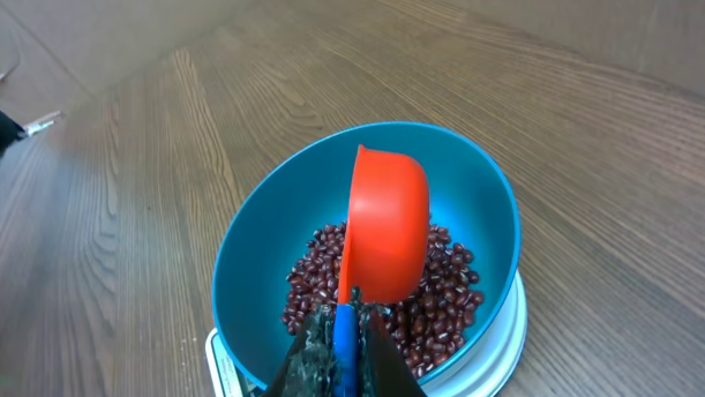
I want to know how far pixel (629, 190) is from the camera.
Answer: 26.9 centimeters
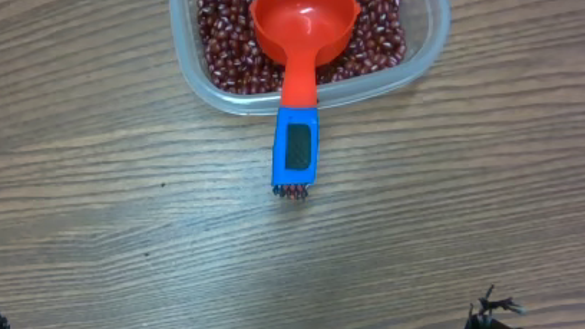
I want to know how far pixel (422, 62) is from the camera.
Answer: 27.2 centimeters
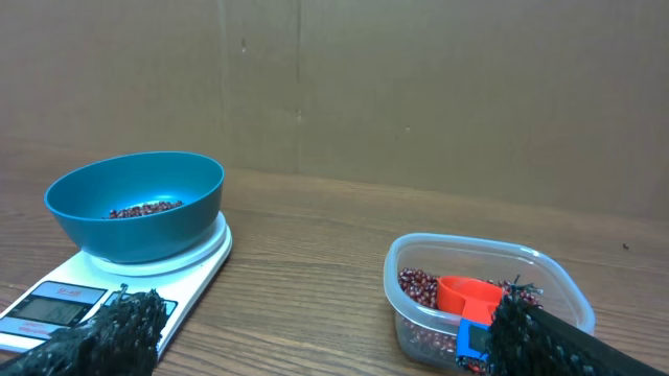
I want to know how far pixel (300, 220) is from the camera.
Answer: 49.8 centimeters
